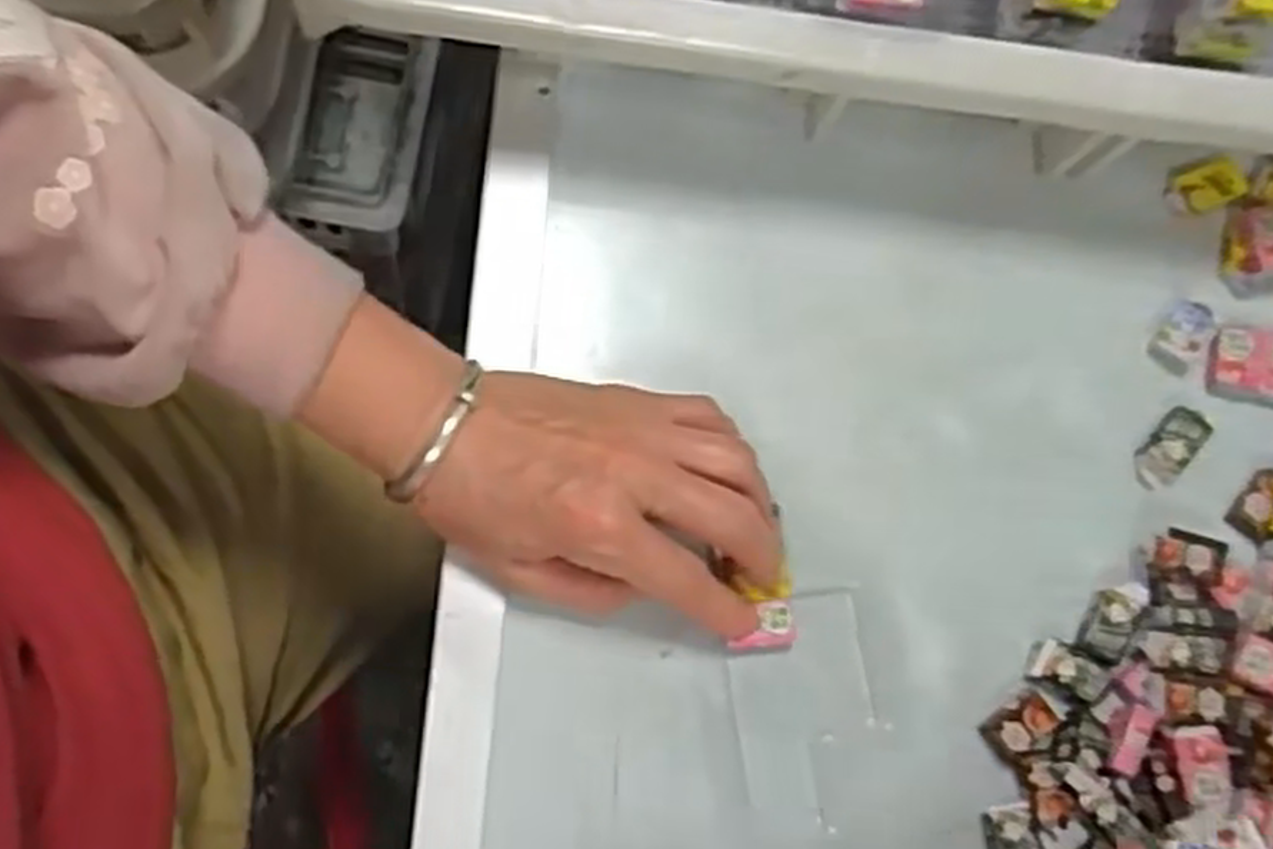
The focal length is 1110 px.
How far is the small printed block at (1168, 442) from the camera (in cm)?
43.0
